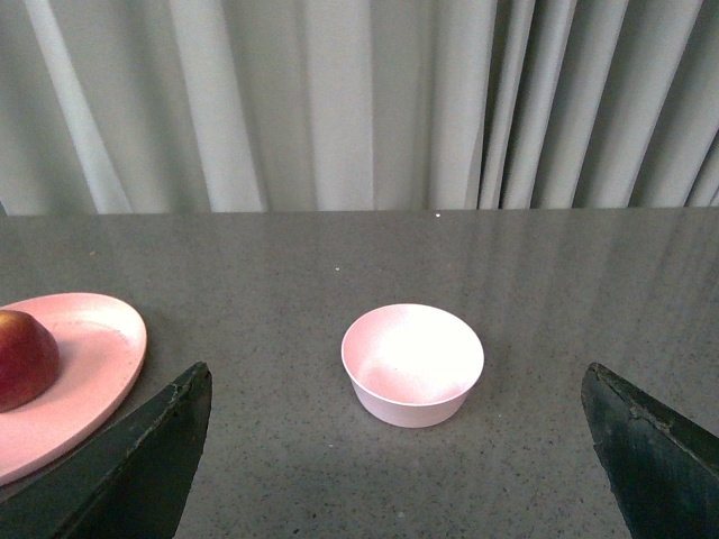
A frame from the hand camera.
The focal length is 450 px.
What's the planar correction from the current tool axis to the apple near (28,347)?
left: 11.7in; down: 7.0in
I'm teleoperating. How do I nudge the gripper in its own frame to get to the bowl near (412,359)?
right: 1.7in; down: 8.8in; forward: 10.4in
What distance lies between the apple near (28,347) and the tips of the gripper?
16.3in
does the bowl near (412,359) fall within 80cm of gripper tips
yes
